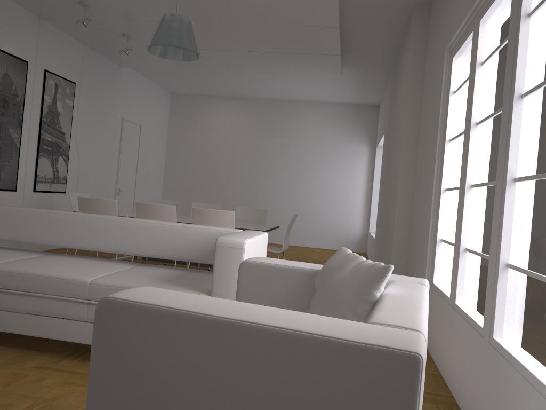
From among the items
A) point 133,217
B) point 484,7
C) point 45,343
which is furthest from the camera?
point 133,217

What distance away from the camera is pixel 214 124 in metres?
11.8

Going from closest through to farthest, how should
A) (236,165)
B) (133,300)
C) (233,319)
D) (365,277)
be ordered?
(233,319) < (133,300) < (365,277) < (236,165)

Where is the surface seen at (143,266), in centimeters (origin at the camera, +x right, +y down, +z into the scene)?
(-95, 52, 346)

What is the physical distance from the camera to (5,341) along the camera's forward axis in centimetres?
314

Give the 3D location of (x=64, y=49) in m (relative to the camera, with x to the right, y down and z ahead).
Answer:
(-3.19, -2.22, 7.22)

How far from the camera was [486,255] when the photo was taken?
263 centimetres

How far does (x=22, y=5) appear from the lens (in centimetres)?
619

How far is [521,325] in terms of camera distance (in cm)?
206

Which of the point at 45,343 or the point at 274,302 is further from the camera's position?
the point at 45,343

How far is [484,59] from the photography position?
305cm

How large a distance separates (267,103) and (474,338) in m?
9.58

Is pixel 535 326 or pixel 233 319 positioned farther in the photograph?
pixel 535 326

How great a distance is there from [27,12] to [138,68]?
3387 millimetres

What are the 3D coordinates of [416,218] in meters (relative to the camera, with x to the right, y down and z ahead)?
(1.53, 0.25, 5.06)

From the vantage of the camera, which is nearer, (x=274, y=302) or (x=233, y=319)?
(x=233, y=319)

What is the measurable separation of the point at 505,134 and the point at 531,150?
241mm

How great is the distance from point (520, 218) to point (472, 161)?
96 centimetres

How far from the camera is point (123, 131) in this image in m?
9.61

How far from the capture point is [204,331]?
3.48ft

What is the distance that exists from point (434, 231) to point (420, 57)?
2438mm

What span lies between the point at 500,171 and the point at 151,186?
9.80m

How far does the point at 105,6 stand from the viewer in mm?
5980
